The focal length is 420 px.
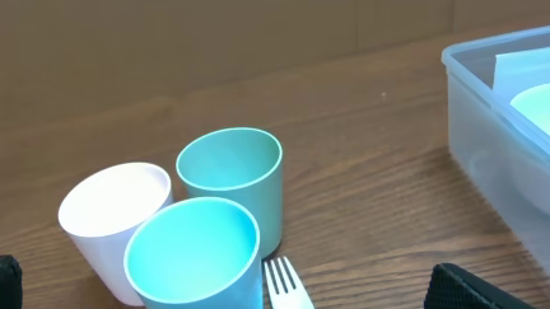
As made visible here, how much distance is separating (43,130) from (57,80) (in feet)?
0.25

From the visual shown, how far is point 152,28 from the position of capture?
54.0cm

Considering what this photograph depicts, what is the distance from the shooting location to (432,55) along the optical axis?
1.917ft

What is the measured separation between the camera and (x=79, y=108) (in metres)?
0.58

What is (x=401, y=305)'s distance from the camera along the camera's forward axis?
27.7 cm

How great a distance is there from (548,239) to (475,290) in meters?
0.23

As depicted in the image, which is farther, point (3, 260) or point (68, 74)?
point (68, 74)

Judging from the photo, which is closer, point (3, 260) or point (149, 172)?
point (3, 260)

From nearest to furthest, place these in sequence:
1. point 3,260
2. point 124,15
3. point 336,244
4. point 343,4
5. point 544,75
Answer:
point 3,260, point 336,244, point 544,75, point 124,15, point 343,4

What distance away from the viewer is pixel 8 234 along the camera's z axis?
37.8 centimetres

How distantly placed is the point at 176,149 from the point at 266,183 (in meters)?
0.22

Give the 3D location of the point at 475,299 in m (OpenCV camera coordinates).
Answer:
(0.038, 0.027, 0.084)

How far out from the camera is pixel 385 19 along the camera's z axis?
60.6 cm

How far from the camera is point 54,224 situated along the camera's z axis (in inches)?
15.07

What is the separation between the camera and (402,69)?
563mm

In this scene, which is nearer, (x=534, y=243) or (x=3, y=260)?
(x=3, y=260)

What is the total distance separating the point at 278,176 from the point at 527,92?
0.23 meters

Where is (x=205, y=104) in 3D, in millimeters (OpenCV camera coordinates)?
(-95, -68, 553)

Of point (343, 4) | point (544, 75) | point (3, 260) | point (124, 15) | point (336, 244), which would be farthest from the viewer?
point (343, 4)

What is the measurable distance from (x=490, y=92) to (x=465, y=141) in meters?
0.08

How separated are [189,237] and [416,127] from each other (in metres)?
0.28

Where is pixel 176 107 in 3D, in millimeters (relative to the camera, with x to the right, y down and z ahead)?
(-138, -66, 562)

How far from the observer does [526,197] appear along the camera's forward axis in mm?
283
